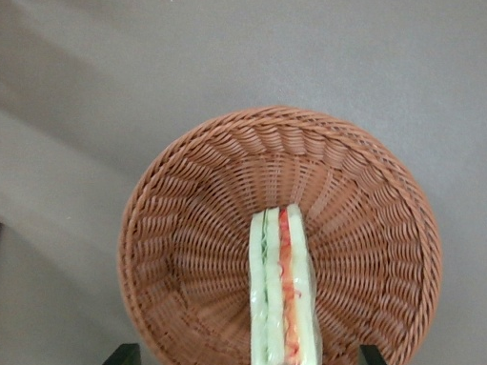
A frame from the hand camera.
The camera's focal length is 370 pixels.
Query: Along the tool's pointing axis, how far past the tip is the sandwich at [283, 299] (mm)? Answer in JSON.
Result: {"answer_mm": 130}
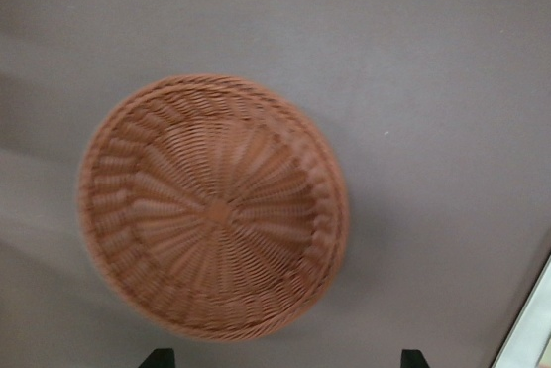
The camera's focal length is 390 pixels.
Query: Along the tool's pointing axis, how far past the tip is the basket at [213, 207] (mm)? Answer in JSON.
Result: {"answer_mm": 297}
